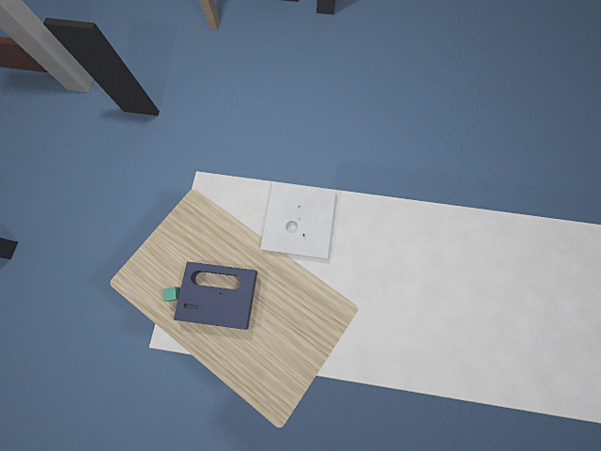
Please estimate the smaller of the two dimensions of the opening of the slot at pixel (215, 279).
4 centimeters

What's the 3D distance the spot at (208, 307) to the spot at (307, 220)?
36 centimeters

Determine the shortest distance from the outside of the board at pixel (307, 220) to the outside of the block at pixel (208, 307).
6 centimeters

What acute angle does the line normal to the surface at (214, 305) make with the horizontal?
90°

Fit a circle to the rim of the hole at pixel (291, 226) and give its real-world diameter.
4 centimeters

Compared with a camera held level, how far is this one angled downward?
74°

